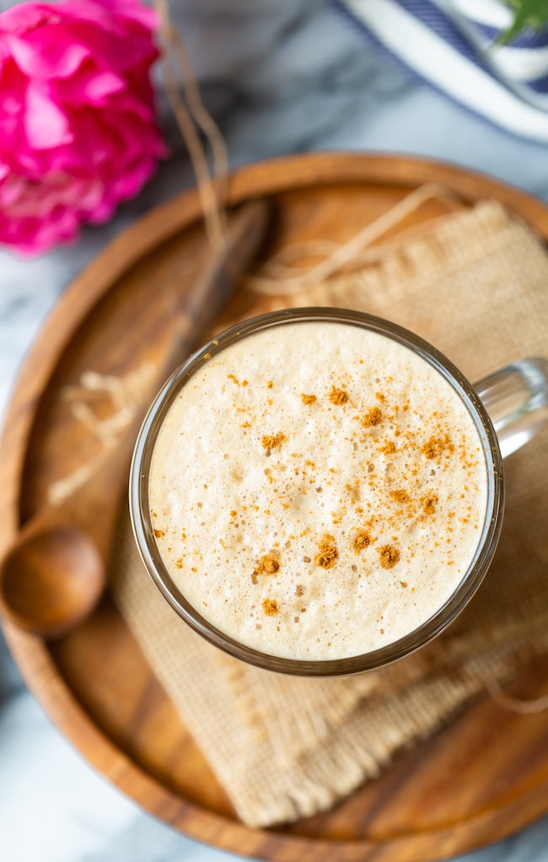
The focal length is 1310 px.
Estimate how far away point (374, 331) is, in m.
0.299
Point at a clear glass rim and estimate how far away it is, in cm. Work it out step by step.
Location: (330, 664)
Endpoints: (131, 472), (502, 524)
Size in the image = sqrt((502 - 131)^2 + (524 - 472)^2) = 375 px
Actual size ≈ 8.4 cm
Depth = focal length * actual size / size in the image = 1310 * 8.4 / 375 = 29.3 cm
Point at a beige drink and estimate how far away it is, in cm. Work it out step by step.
Location: (316, 491)
Endpoints: (161, 552), (474, 428)
Size in the image = sqrt((474 - 161)^2 + (552 - 428)^2) = 337 px
Actual size ≈ 7.5 cm
Depth = focal length * actual size / size in the image = 1310 * 7.5 / 337 = 29.2 cm
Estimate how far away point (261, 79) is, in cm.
38.2
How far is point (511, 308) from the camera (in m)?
0.343
